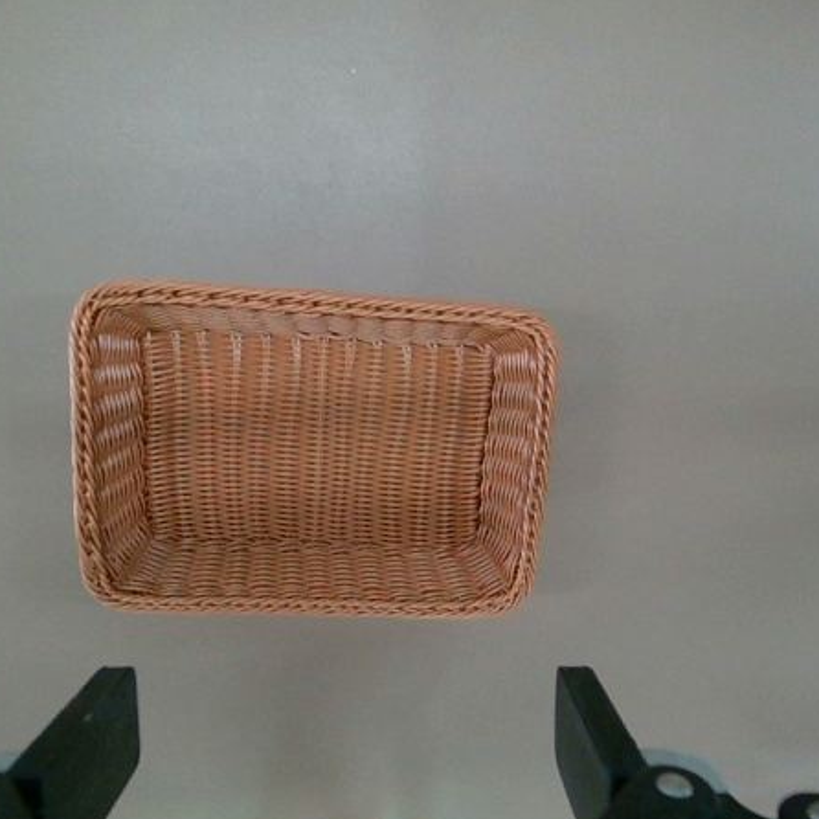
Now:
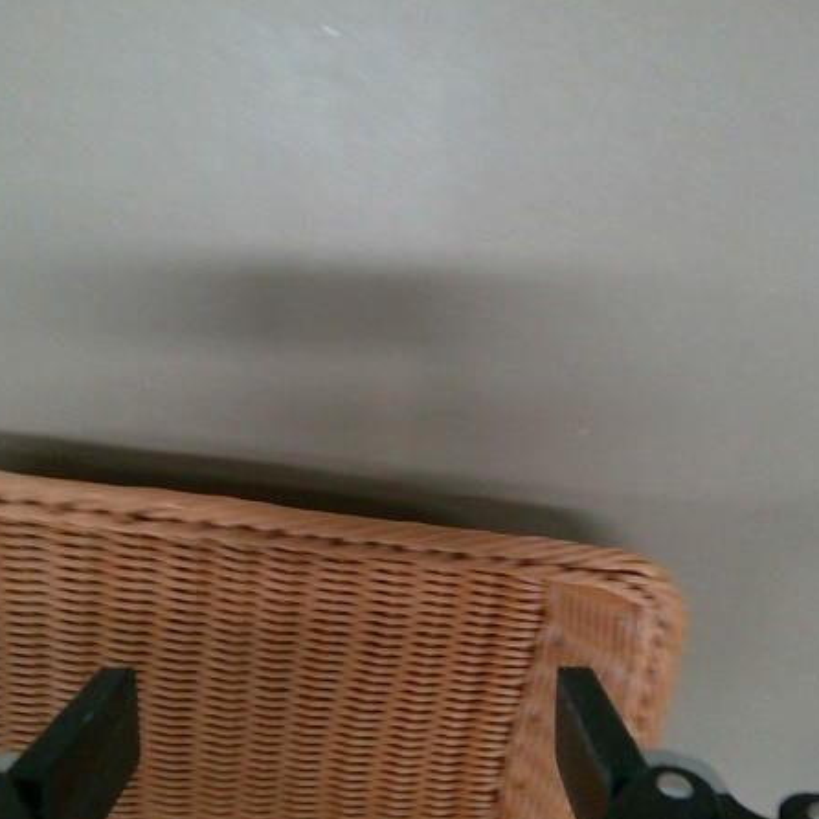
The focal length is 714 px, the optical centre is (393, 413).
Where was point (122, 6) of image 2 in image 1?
[251, 67]
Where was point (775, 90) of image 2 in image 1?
[574, 82]
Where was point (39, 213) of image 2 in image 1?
[212, 171]
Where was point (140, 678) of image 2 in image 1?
[269, 434]
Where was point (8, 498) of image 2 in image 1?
[218, 295]
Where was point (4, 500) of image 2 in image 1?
[216, 297]
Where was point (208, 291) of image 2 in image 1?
[298, 206]
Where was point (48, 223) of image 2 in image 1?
[216, 176]
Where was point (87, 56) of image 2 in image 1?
[235, 91]
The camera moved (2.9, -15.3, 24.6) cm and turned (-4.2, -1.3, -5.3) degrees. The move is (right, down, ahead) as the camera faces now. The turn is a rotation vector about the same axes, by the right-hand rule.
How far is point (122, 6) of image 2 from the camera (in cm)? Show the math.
Match in image 1: (251, 67)
Lens distortion: small
Without the rotation = (251, 67) rotated by (4.2, 1.3, 5.3) degrees = (299, -10)
Shift in x = 299 - 122 = 177 px
Pixels from centre = 299 - 393 = -94 px
Depth = (focal length · move right - pixels from centre · move ahead) / shift = (714 · 2.9 - (-94) · 24.6) / 177 = (2070.6 - (-2312.4)) / 177 = 4383 / 177 = 24.8 cm
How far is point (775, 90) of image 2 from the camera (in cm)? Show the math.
Match in image 1: (574, 82)
Lens distortion: small
Without the rotation = (574, 82) rotated by (4.2, 1.3, 5.3) degrees = (632, 34)
Shift in x = 632 - 775 = -143 px
Pixels from centre = 632 - 393 = 239 px
Depth = (focal length · move right - pixels from centre · move ahead) / shift = (714 · 2.9 - 239 · 24.6) / (-143) = (2070.6 - 5879.4) / (-143) = -3808.8 / (-143) = 26.6 cm
